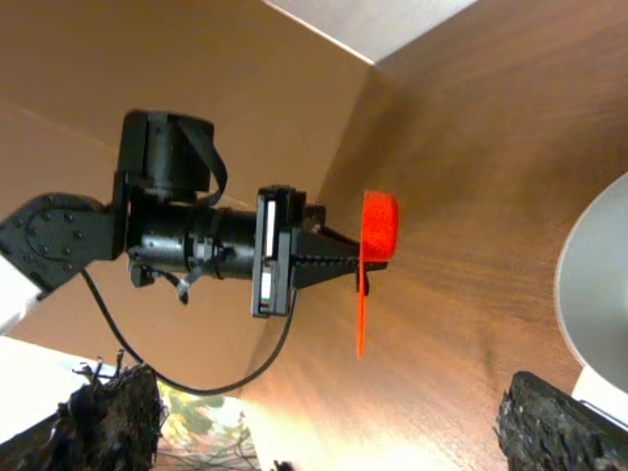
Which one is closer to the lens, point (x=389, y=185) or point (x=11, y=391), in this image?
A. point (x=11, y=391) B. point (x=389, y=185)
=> B
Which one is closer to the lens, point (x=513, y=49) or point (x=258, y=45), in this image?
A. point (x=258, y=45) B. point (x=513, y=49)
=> B
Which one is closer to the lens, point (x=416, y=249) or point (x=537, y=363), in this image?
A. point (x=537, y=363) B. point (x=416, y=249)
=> A
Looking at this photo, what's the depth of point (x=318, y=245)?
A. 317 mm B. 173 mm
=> A
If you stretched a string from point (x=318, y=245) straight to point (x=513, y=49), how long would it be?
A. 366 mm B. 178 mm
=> A
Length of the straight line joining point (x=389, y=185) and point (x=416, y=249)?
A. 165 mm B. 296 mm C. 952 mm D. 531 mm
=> A
